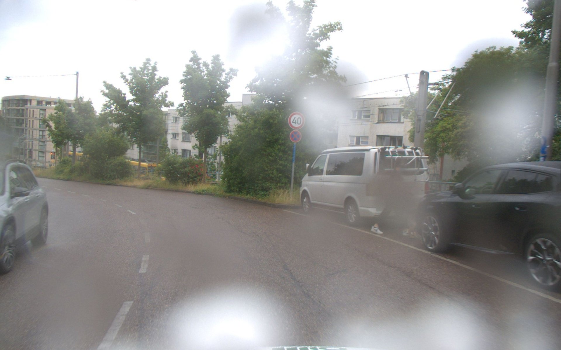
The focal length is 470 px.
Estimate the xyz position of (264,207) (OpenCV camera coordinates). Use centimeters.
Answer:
(-76, 123, 1730)

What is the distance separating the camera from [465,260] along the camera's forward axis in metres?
7.78

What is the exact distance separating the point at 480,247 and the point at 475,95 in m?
28.5

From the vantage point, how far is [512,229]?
6.65 meters

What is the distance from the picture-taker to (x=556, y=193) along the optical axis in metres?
6.07

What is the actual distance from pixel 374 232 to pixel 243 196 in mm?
10601

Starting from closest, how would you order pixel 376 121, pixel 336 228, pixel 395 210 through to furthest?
1. pixel 395 210
2. pixel 336 228
3. pixel 376 121

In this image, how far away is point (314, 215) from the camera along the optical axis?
14.4 metres

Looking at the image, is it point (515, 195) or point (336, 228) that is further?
point (336, 228)

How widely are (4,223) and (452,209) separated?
723 centimetres

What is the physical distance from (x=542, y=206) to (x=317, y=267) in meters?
3.25

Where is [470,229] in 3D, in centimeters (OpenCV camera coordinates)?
(297, 88, 756)

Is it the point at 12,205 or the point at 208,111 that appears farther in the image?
the point at 208,111

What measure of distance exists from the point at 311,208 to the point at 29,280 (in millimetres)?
9116

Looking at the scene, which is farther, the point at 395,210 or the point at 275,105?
the point at 275,105

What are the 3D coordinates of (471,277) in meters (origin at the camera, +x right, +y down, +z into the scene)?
(2.65, 1.43, 6.71)

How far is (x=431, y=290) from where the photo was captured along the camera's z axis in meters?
6.07

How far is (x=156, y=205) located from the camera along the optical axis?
18956 millimetres

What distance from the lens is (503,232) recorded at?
6815 mm

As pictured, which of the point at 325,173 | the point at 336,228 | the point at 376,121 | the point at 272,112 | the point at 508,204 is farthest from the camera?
the point at 376,121

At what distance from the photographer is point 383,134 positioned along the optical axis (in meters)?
49.4

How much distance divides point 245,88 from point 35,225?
9.89 meters

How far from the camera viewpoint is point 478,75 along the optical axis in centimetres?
3415
